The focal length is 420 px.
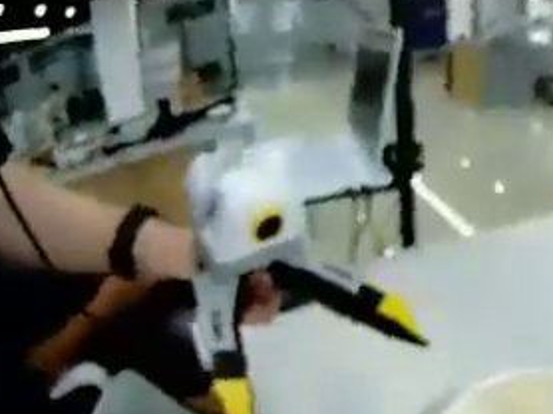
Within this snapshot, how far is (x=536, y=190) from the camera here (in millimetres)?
2604

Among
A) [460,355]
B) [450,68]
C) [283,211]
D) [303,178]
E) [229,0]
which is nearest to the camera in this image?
[283,211]

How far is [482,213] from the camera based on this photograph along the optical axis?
7.920 feet

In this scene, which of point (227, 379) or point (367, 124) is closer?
point (227, 379)

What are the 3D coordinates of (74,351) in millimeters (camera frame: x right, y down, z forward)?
(-420, 253, 741)

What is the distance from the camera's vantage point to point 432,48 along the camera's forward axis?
5118 millimetres

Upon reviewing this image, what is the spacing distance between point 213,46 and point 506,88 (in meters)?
3.883

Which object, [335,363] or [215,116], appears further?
[215,116]

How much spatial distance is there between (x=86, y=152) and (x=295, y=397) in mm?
1849

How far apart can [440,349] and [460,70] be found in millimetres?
5083

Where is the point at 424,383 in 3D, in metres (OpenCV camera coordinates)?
(0.175, 0.215, 0.459)

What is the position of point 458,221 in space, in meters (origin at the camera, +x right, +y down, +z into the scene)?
(1.085, 0.074, 2.370)

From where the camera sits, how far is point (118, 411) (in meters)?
0.345

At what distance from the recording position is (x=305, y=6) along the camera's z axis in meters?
5.602

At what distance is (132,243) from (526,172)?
3271mm

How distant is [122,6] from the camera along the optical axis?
205.83 inches

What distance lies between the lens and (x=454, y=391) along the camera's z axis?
436mm

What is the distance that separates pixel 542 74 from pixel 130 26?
5.432 metres

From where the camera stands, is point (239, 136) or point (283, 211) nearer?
point (283, 211)

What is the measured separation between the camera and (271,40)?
5709 millimetres

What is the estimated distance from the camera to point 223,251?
28.9 cm

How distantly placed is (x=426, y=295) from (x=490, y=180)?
8.648ft

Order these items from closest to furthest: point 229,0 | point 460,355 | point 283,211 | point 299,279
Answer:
point 283,211 < point 299,279 < point 460,355 < point 229,0
